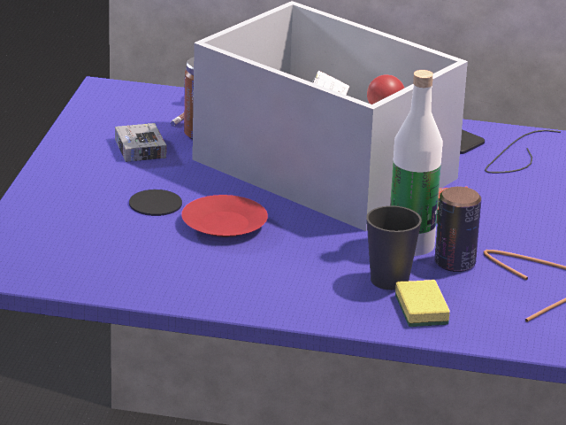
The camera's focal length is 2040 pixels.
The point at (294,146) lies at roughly 3.38 metres from the camera.
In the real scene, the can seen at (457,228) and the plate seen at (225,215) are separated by 0.41 metres, point to point.
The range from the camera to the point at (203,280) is 3.18 metres.
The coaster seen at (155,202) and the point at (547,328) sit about 0.71 metres from each other.
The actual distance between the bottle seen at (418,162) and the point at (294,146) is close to 0.27 metres.
